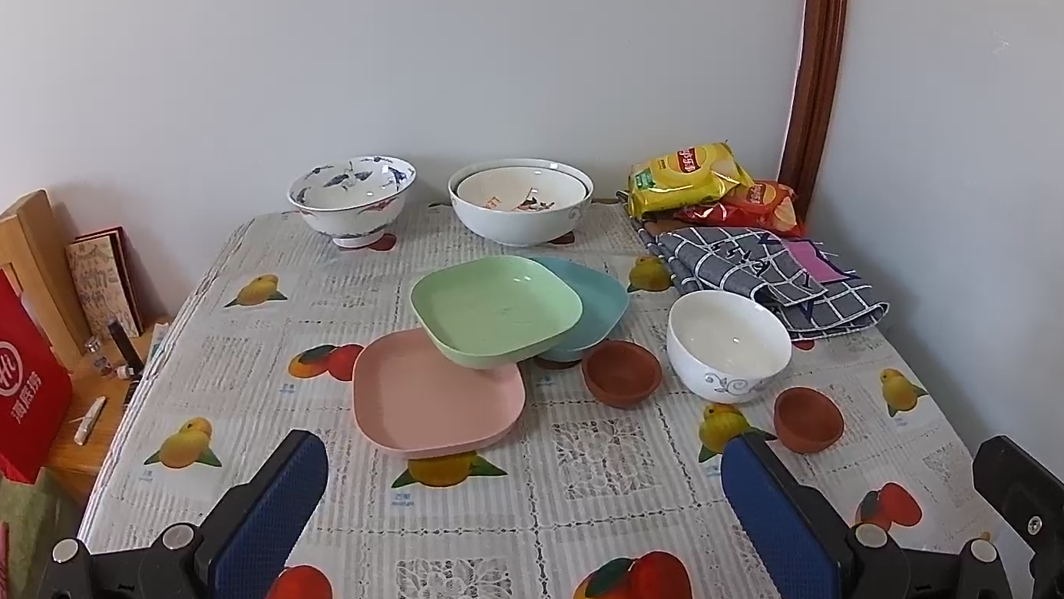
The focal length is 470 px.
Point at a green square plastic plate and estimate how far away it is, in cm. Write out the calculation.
Location: (497, 314)
Edge pixels: (425, 331), (573, 289)
Span in the image = sqrt((573 - 425)**2 + (331 - 289)**2) = 154 px
Real span ~ 14.4 cm
Distance = focal length * real span / span in the image = 470 * 14.4 / 154 = 43.9 cm
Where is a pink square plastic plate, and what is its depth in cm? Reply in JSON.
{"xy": [436, 402], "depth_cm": 40.3}
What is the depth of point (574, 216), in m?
0.59
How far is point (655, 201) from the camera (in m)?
0.65
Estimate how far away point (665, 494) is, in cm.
33.5
